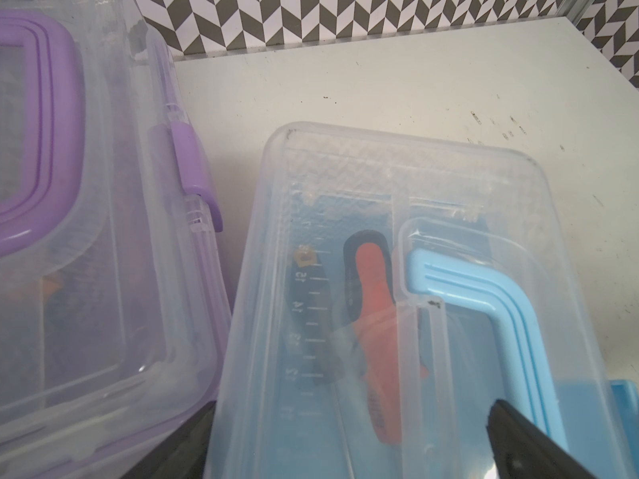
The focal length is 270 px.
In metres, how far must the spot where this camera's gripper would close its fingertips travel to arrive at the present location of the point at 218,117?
0.312

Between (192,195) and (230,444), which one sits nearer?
(230,444)

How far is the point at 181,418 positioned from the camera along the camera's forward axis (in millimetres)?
105

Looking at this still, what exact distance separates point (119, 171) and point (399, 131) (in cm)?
29.4

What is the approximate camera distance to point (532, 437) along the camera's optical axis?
0.063 m

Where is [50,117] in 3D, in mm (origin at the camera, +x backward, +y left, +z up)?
(-126, 118, 50)

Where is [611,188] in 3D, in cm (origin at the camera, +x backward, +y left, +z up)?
(-31.9, -37.0, 6.1)

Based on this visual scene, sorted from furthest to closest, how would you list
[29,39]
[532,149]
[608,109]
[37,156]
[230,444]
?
[608,109]
[532,149]
[29,39]
[37,156]
[230,444]

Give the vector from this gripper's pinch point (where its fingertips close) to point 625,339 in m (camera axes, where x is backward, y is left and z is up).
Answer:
(-0.144, -0.289, -0.037)

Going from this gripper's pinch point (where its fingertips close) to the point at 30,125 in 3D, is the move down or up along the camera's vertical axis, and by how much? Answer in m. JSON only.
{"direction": "up", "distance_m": 0.098}

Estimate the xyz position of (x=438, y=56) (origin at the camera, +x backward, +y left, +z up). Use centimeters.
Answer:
(-40.3, -18.1, 25.9)

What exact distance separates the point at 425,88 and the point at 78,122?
38.1 centimetres

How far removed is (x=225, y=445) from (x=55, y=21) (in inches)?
8.72

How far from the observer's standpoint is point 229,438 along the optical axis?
9.5 centimetres

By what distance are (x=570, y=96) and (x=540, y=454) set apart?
535mm

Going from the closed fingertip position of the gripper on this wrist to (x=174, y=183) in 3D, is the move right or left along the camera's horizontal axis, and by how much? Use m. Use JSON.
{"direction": "left", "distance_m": 0.072}

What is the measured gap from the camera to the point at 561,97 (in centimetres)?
39.0

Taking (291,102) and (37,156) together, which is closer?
(37,156)

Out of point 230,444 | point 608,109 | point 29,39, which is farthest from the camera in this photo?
point 608,109

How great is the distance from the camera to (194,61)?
13.91 inches

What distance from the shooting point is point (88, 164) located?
125 mm

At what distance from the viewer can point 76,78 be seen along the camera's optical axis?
0.145 metres

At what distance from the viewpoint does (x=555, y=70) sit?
1.377 feet

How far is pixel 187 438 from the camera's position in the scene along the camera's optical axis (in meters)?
0.078

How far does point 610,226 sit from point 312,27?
0.445 meters

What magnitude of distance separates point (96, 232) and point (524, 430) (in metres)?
0.159

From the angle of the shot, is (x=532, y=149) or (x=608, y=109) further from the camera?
(x=608, y=109)
